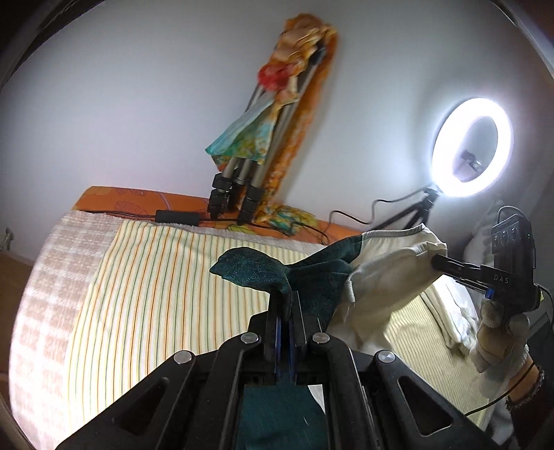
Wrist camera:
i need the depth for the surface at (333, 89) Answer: 266 millimetres
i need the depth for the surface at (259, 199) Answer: 323 millimetres
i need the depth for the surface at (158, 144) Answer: 275 millimetres
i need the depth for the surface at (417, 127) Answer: 324 millimetres
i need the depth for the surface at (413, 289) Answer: 210 millimetres
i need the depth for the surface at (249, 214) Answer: 336 millimetres
